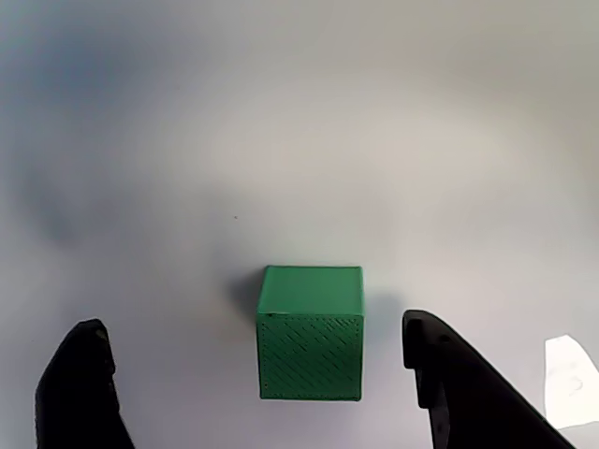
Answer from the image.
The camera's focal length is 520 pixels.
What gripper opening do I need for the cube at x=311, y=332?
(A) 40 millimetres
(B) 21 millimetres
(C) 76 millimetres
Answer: (B) 21 millimetres
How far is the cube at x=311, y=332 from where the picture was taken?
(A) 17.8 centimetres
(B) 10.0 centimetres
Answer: (B) 10.0 centimetres
